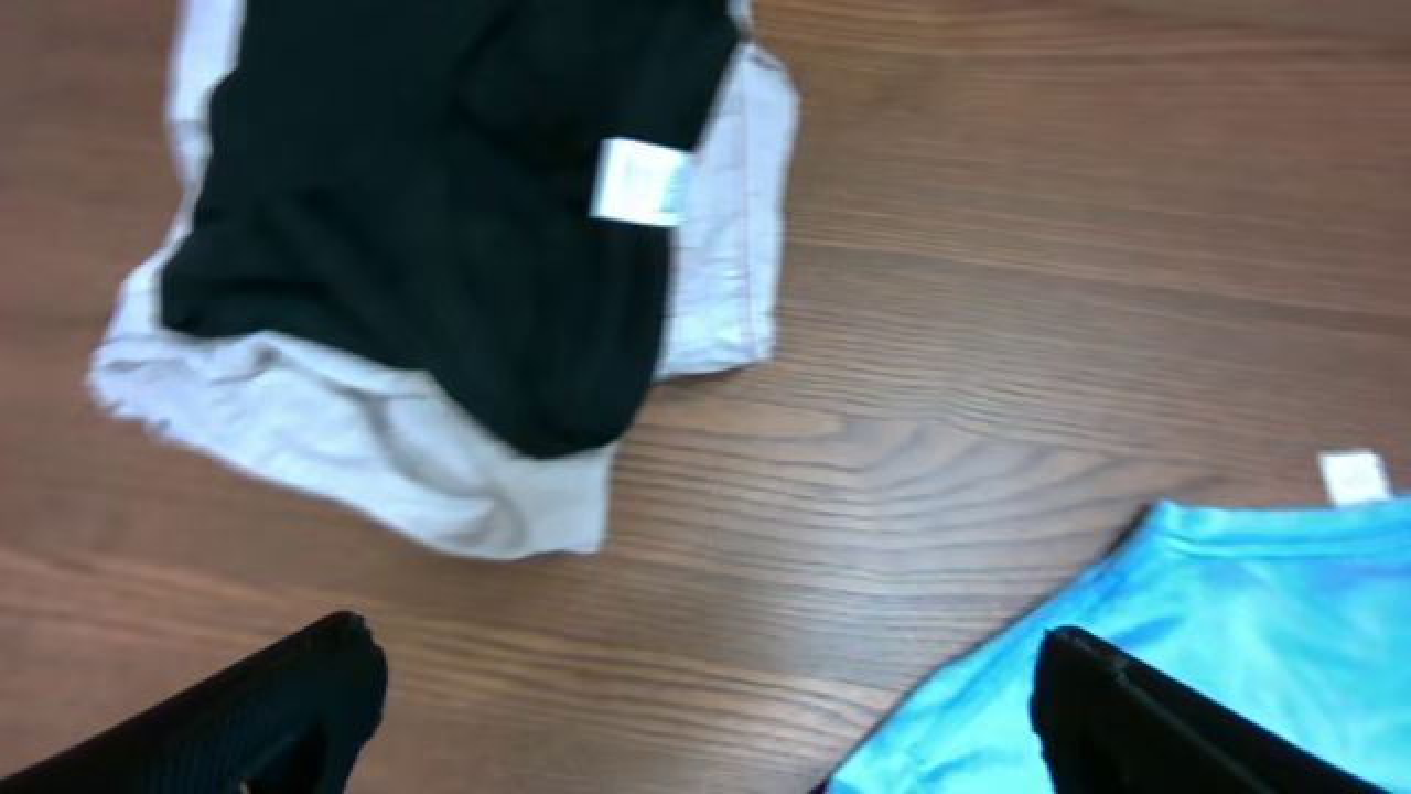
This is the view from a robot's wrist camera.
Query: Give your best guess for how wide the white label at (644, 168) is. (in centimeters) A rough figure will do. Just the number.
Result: 3
